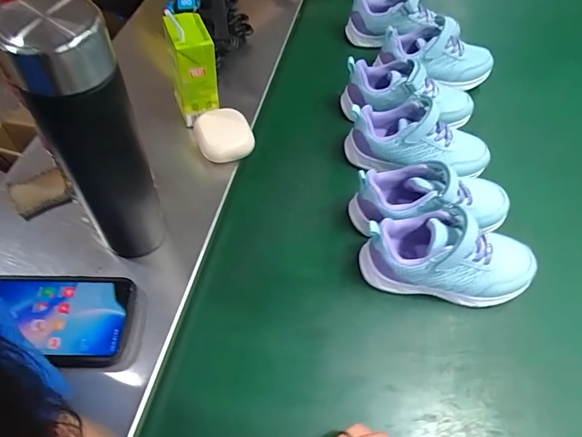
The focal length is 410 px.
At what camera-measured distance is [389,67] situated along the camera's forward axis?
55.5cm

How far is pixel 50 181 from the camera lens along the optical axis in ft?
1.45

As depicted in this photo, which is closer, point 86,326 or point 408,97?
point 86,326

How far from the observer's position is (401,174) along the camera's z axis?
17.92 inches

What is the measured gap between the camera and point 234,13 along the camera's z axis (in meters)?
0.60

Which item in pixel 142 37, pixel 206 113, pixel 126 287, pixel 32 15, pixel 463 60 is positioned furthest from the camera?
pixel 142 37

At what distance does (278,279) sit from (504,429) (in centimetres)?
24.6

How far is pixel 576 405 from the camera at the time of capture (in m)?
0.39

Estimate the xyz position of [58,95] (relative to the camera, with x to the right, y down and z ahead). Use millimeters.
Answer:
(-142, -75, 253)

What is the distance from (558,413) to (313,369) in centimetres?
22.9

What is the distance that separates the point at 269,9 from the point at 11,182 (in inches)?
23.03

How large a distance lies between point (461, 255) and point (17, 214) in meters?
0.44

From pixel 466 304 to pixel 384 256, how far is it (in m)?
0.10

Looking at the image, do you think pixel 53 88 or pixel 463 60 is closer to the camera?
pixel 53 88

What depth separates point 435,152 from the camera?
1.615 feet

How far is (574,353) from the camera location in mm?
419

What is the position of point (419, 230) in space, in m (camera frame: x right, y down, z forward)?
(0.132, 0.012, 0.427)

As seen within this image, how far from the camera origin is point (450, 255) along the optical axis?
382 mm

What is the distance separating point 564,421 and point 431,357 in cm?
12.8

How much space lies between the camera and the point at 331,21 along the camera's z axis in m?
0.74

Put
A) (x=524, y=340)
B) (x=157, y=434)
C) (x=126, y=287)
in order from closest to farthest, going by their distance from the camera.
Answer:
(x=157, y=434) → (x=126, y=287) → (x=524, y=340)

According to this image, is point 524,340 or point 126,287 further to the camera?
point 524,340

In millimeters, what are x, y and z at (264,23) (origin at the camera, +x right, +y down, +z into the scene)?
(-54, -390, 851)
